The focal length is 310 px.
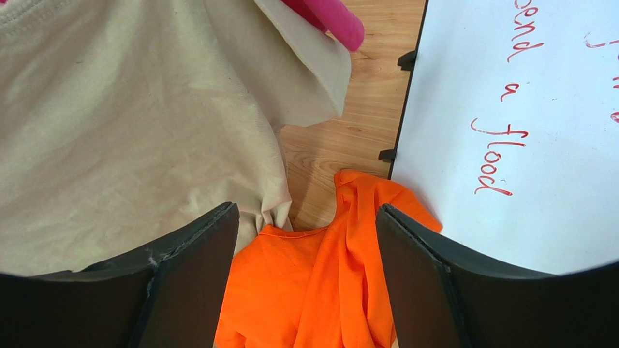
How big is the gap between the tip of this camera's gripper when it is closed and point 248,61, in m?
0.17

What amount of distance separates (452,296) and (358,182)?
340 millimetres

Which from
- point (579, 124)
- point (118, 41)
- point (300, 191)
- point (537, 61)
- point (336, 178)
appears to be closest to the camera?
point (118, 41)

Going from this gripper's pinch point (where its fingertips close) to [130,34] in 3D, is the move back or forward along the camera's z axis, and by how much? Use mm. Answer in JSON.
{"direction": "forward", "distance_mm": 51}

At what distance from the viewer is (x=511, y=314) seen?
2.06 inches

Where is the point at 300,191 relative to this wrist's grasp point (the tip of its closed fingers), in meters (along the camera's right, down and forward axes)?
(-0.007, 0.013, 0.365)

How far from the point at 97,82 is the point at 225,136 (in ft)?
0.36

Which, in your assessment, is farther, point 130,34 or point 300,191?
point 300,191

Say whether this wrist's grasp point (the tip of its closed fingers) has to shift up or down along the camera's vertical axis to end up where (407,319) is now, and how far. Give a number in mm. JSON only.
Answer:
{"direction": "down", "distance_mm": 31}

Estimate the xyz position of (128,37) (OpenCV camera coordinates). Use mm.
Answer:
(-115, -88, 201)

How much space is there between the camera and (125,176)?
0.961 feet

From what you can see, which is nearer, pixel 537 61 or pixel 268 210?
pixel 537 61

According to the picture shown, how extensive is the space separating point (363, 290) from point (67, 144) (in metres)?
0.32

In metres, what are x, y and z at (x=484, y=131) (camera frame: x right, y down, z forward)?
(0.186, -0.043, 0.322)

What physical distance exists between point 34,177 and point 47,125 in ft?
0.19

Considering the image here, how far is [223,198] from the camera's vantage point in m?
0.39

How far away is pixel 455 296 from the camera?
0.224ft

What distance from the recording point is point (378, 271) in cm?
34.9

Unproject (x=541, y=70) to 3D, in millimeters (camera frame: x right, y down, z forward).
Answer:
(220, -95, 287)

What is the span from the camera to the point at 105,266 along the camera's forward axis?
0.248 feet

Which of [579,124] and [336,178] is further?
[336,178]

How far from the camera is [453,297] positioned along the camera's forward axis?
0.07 m

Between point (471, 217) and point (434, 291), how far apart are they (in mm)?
266

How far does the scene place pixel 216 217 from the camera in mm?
122

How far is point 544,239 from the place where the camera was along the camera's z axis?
0.25 m

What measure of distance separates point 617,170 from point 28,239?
0.50 m

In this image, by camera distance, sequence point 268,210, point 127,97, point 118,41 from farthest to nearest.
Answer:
point 268,210 → point 127,97 → point 118,41
